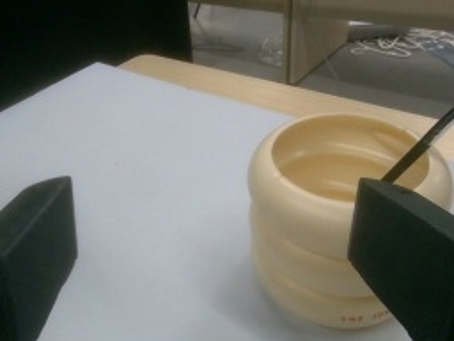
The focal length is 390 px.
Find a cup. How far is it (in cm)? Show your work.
Location: (327, 150)
Edge pixels: (307, 319), (339, 114)
Apparent span = √((339 - 307)² + (319 - 114)²) = 207 px
Real span ≈ 12.5 cm
Depth = focal length · real span / apparent span = 390 · 12.5 / 207 = 23.6 cm
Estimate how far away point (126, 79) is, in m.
0.552
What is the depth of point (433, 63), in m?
1.769
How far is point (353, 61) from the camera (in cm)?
188.0
